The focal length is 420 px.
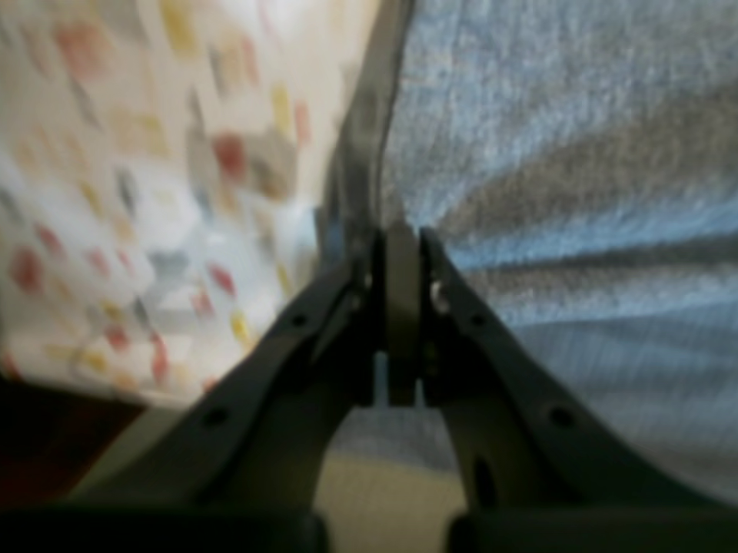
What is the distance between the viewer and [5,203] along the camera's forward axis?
20.1 centimetres

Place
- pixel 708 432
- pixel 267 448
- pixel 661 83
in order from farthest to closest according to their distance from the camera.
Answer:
pixel 708 432
pixel 661 83
pixel 267 448

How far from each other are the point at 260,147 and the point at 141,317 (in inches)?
4.34

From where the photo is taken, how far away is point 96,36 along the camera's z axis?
0.533 feet

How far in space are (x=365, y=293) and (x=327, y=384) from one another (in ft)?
0.077

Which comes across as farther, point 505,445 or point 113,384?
point 113,384

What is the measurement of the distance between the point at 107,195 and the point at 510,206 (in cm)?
17.1

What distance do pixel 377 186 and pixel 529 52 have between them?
2.68 inches

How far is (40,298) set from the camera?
0.733 ft

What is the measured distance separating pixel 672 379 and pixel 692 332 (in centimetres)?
2.4

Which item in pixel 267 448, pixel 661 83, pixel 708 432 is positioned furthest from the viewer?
pixel 708 432

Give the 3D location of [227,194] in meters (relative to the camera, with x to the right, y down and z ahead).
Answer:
(-0.060, -0.035, 0.181)

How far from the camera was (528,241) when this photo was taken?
0.493 ft

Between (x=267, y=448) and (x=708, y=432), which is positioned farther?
(x=708, y=432)

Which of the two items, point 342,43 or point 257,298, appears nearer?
point 342,43

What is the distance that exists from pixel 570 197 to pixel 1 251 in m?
0.264

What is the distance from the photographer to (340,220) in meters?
0.171

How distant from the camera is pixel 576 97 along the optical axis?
0.141m

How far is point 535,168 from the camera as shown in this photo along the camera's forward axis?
14.7 cm

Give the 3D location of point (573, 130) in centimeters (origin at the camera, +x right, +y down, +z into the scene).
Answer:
(7.3, -5.2, 14.5)

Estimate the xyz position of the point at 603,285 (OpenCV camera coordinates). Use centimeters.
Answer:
(9.0, 0.3, 15.4)

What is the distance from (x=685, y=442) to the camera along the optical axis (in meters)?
0.180

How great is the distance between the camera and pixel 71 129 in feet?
0.588
